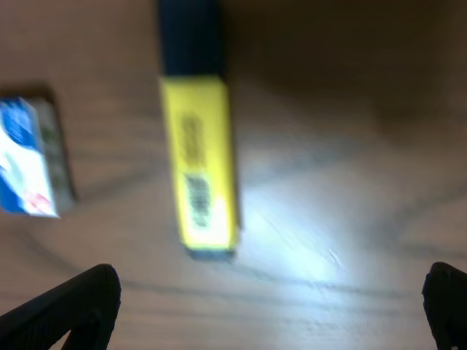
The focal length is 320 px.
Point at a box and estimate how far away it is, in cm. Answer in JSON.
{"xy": [13, 122], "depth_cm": 13.5}
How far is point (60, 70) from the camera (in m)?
0.143
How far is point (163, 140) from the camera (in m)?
0.149
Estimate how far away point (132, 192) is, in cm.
15.8
